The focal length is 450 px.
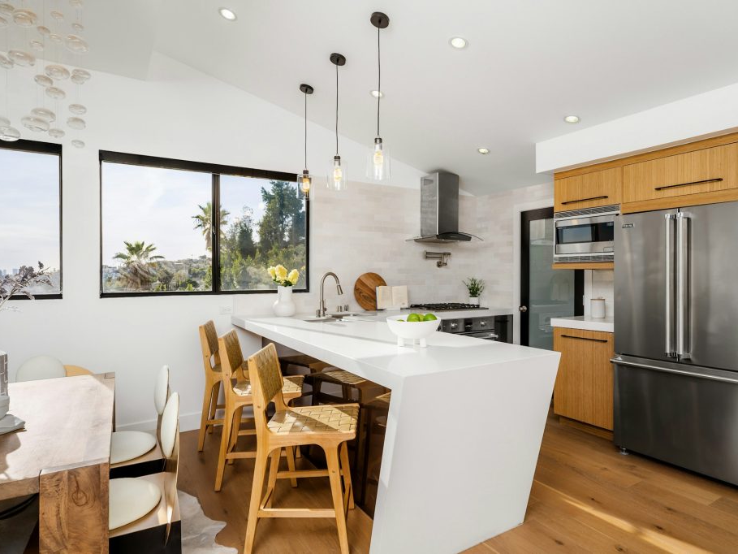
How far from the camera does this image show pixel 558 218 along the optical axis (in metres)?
3.69

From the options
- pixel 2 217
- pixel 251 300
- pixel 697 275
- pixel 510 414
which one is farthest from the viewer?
pixel 251 300

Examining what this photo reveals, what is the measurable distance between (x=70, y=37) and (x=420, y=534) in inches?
97.3

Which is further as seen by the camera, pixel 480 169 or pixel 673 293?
pixel 480 169

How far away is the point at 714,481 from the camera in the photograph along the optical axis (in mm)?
2656

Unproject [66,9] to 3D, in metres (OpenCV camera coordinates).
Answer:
(-1.86, -1.65, 2.89)

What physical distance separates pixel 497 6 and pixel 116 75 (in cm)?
282

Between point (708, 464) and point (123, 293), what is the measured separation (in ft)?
13.6

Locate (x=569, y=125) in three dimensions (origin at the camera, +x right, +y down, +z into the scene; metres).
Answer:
(1.52, -1.15, 3.38)

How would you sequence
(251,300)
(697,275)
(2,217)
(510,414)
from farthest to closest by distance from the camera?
1. (251,300)
2. (2,217)
3. (697,275)
4. (510,414)

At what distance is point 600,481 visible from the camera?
269 centimetres

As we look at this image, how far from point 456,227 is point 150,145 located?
3005mm

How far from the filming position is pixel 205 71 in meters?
3.85

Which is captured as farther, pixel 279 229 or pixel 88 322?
pixel 279 229

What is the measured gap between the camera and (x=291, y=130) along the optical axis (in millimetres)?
4268

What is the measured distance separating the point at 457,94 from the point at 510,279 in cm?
221

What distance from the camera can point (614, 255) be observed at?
317 cm

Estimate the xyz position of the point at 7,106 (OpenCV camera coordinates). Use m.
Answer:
(-2.45, -1.15, 3.19)

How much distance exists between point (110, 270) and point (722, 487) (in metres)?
4.36

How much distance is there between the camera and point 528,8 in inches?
93.7

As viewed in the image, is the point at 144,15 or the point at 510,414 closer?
the point at 510,414

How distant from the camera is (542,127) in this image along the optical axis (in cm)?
350

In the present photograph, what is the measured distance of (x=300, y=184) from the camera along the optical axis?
4300mm
